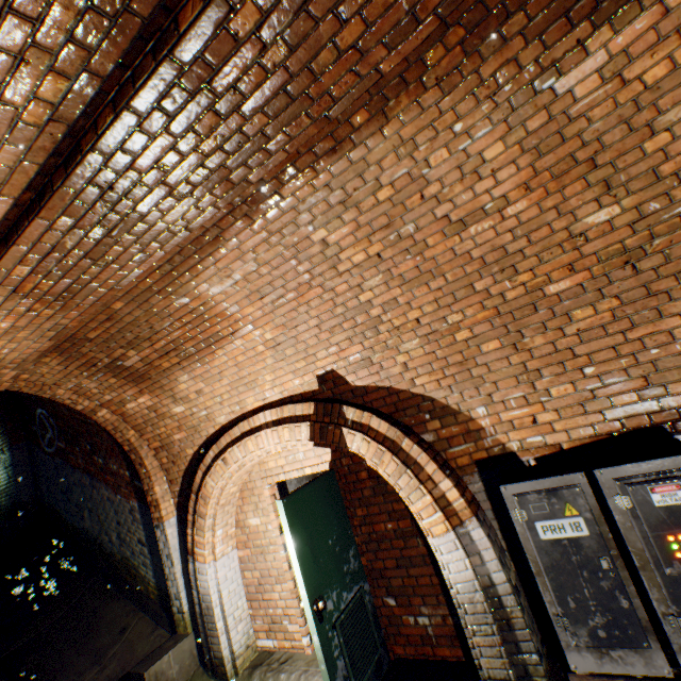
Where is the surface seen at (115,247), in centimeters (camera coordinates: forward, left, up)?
(237, 157, 65)

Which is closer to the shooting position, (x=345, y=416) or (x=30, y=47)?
(x=30, y=47)

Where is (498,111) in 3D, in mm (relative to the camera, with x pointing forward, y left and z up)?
(2090, -970, 1407)

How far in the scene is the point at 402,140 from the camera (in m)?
2.22

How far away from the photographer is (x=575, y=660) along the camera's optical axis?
243cm

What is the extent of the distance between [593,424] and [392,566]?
258 cm

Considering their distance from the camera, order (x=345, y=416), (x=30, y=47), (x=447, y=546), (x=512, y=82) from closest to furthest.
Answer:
1. (x=30, y=47)
2. (x=512, y=82)
3. (x=447, y=546)
4. (x=345, y=416)

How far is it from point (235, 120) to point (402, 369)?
99.5 inches

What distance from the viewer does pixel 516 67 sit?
1.90 m

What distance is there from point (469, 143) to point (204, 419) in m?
4.38

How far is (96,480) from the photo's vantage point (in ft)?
21.3

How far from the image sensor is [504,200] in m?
2.51

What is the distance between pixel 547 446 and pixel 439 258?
1886mm

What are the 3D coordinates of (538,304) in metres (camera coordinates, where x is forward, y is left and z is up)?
(2.84, -1.65, 0.30)

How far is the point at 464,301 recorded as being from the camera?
303 centimetres

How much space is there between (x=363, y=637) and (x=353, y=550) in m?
0.77

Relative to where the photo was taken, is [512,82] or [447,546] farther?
[447,546]

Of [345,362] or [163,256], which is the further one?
[345,362]

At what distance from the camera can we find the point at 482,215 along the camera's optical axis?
8.54ft

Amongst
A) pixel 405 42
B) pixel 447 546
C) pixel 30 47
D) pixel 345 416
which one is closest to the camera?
pixel 30 47

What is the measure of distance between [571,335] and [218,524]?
15.5ft

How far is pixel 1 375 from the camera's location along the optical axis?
382cm

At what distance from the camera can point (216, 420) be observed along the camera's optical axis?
15.2 feet
